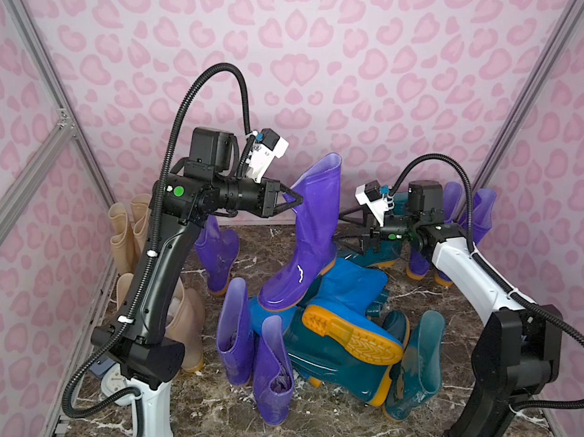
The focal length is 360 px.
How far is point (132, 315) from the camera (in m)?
0.482
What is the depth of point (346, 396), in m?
0.859
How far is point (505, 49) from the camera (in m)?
0.851
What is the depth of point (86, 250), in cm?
108.0
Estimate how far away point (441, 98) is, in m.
0.944
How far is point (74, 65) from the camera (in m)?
0.870
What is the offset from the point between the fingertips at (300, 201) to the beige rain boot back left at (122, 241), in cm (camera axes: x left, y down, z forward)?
40.7, 7.0, 16.3
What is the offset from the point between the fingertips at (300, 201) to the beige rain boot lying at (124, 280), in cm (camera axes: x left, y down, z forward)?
37.3, 15.9, 9.1
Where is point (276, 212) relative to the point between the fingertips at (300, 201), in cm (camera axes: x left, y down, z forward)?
4.6, 2.5, -3.8
